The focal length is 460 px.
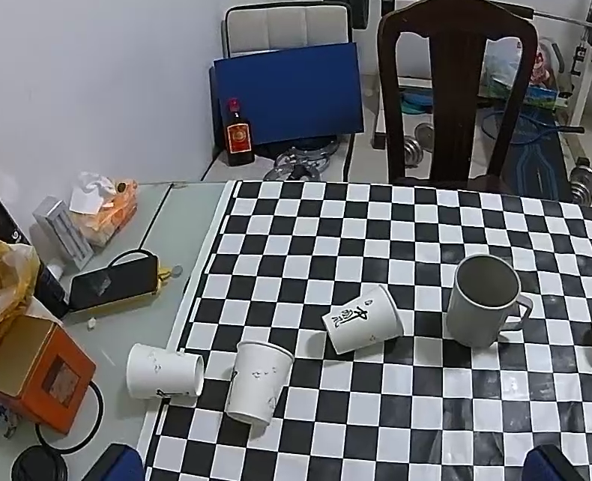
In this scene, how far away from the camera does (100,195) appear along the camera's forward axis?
0.79 m

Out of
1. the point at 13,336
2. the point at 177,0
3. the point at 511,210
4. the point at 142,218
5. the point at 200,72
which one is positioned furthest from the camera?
the point at 200,72

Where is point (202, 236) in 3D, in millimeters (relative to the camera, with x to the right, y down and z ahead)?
(-158, -9, 771)

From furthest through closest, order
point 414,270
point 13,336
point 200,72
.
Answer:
point 200,72
point 414,270
point 13,336

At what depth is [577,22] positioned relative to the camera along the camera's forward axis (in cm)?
161.6

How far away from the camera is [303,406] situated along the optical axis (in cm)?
53.4

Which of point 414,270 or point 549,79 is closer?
point 414,270

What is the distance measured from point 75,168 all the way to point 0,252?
12.26 inches

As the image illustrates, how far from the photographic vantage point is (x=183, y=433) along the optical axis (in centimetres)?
52.4

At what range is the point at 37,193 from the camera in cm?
69.0

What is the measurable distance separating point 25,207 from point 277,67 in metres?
0.89

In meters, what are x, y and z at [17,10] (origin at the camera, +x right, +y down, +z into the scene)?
(-0.436, -0.379, 0.562)

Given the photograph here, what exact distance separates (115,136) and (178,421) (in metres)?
0.63

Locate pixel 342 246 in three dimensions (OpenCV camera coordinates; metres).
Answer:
(0.072, 0.009, 0.708)

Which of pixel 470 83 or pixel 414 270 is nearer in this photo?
pixel 414 270

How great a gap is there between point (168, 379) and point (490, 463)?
0.40 metres

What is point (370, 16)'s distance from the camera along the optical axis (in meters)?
2.05

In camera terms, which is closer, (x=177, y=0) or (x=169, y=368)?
(x=169, y=368)

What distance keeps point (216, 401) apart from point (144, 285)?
0.765 feet

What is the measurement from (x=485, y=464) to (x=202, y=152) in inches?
45.91

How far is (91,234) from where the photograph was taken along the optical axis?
0.75 metres

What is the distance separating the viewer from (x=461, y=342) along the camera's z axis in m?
0.56

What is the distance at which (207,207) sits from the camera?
82.3cm
